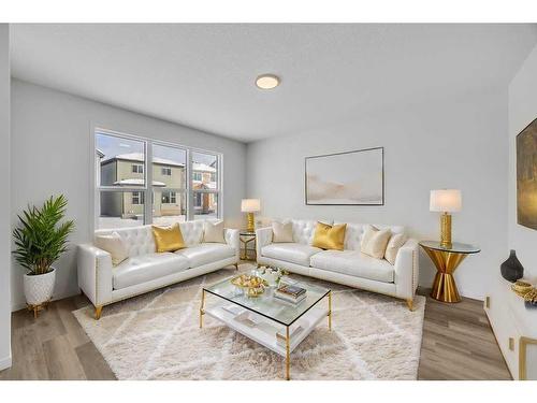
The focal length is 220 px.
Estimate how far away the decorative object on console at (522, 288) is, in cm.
160.7
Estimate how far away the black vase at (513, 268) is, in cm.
184.1
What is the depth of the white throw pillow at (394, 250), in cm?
266.2
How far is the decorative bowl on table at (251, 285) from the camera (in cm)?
205.3
